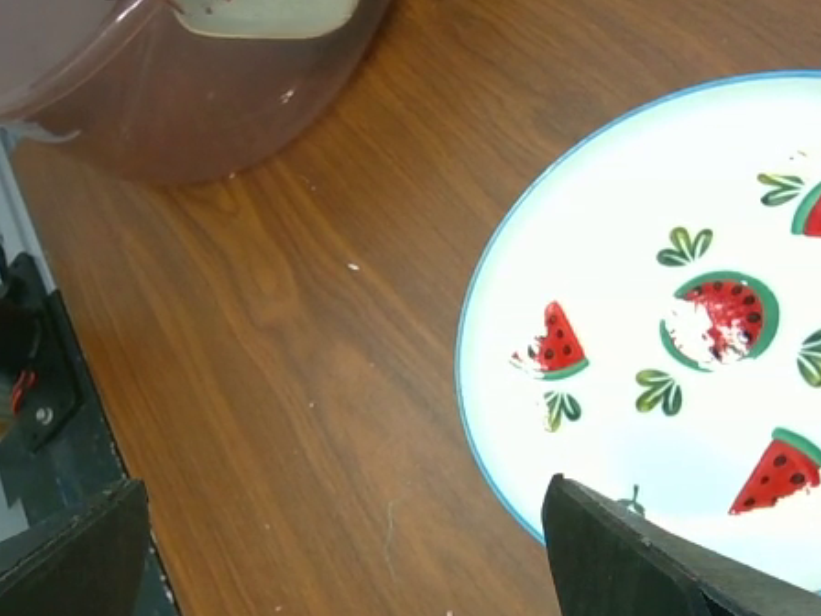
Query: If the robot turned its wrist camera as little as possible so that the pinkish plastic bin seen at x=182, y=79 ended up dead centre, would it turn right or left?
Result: left
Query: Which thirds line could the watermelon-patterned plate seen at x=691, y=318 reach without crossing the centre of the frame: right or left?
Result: right
